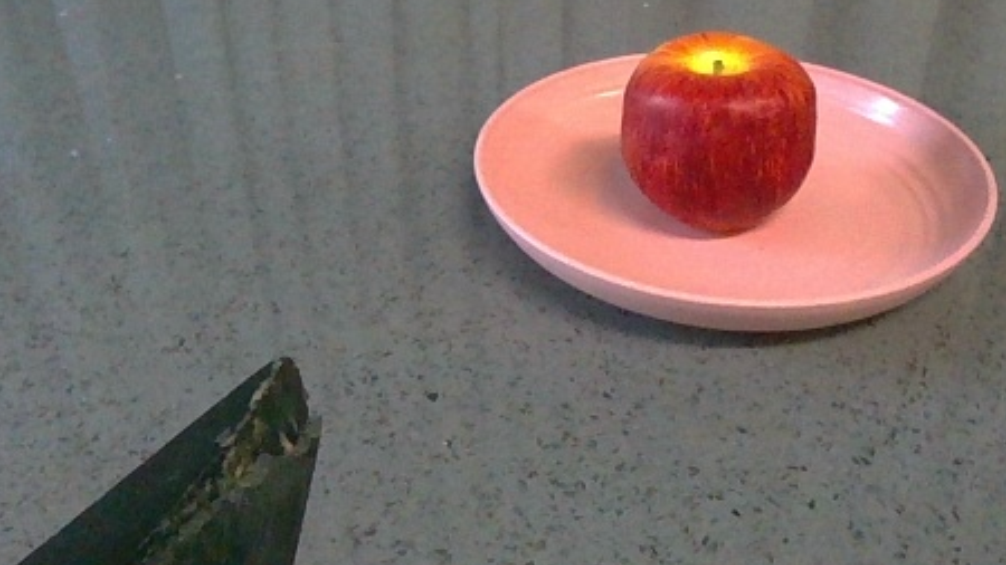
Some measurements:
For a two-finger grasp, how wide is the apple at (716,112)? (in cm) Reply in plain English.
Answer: Width-wise, the apple at (716,112) comes in at 6.8 cm.
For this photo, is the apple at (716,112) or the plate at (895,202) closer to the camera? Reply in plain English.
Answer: Measured from the camera, the closer of the apple at (716,112) and the plate at (895,202) is the apple.
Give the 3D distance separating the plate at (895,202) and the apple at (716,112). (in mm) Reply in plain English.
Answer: A straight line from the plate at (895,202) to the apple at (716,112) would be 100 mm long.
